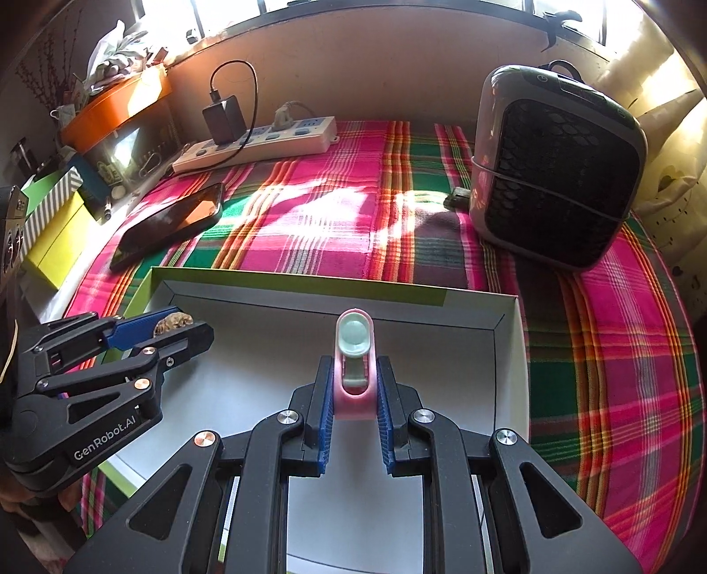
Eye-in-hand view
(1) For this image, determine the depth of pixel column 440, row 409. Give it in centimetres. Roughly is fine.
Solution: about 13cm
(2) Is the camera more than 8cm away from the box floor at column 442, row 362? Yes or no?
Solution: yes
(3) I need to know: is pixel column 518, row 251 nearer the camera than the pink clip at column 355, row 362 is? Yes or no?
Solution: no
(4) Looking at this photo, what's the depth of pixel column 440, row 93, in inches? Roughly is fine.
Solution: about 12in
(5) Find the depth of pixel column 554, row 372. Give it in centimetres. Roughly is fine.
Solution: about 13cm
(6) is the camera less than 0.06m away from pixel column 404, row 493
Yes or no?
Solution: no
